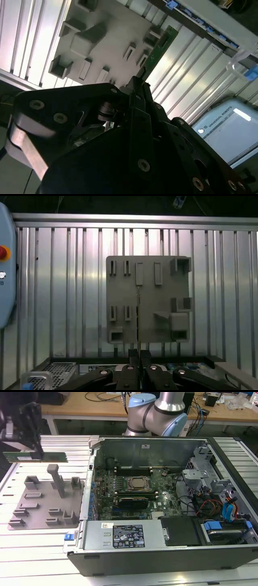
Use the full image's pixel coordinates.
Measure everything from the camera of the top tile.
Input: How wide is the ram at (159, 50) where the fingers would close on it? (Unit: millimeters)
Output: Approximately 12 mm.
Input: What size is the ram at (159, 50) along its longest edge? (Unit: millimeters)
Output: Approximately 57 mm.
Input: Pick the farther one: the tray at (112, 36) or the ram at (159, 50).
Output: The tray.
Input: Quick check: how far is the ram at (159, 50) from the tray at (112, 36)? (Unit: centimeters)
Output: Approximately 22.5 cm.
